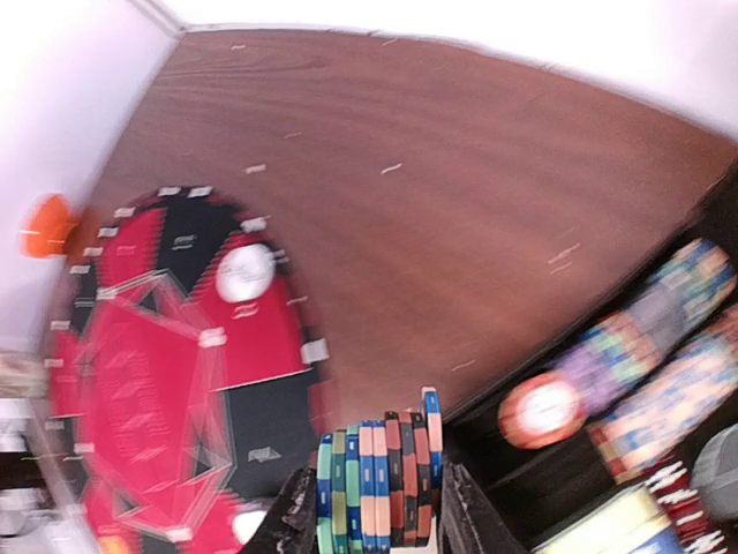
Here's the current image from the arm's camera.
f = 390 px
1. Guess how far pixel <414, 302> is from the lens.
262 millimetres.
2. What is the range offset of pixel <75, 61> behind pixel <460, 225>?
169 millimetres.
3. How far does pixel <518, 226> lie from the point of view of this shot?
246 millimetres.
4. From the camera's point of view, is pixel <393, 480> or pixel <501, 343> farther away?
Pixel <501, 343>.
5. Report the point-to-point distance between pixel <75, 61> and pixel <414, 302>.
636 millimetres.
